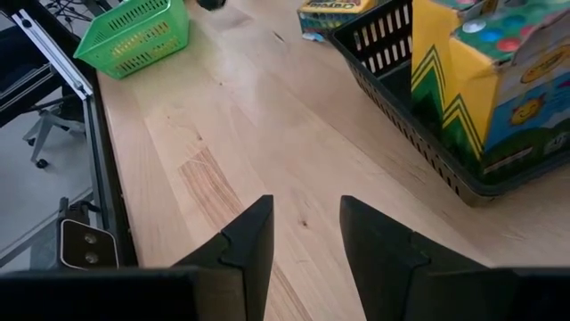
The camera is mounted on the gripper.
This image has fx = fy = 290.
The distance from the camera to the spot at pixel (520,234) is 15.0 centimetres.
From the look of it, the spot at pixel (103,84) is 44.6 centimetres from the camera.
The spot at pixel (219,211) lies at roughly 22.8 centimetres from the camera.
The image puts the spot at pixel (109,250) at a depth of 21.9 centimetres.
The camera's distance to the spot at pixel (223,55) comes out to 35.8 centimetres.
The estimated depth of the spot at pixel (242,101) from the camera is 29.4 centimetres.
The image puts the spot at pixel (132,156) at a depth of 31.2 centimetres.
